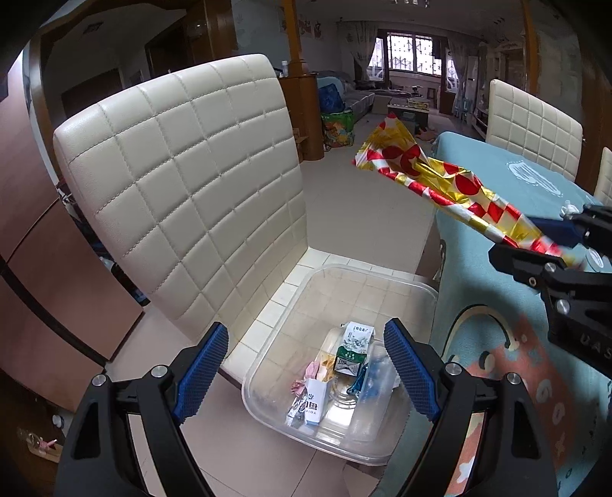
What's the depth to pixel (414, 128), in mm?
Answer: 2533 mm
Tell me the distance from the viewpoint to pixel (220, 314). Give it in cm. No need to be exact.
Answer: 40 cm
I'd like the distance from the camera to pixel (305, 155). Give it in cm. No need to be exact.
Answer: 219 cm
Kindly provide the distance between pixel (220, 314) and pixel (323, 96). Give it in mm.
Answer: 2631 mm
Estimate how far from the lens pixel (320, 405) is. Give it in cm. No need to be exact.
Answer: 32 cm
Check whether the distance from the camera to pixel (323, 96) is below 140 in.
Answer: yes
